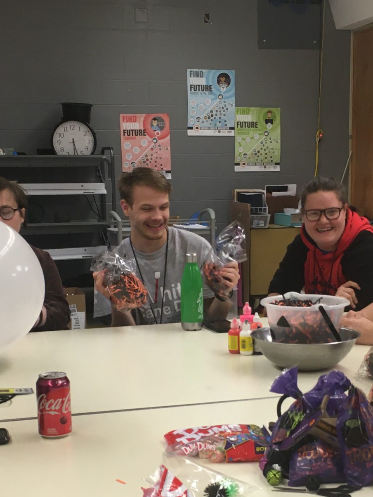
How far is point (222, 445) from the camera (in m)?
1.453
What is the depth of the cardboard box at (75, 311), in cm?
406.2
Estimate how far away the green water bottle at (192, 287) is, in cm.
273.0
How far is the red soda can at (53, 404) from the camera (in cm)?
156.7
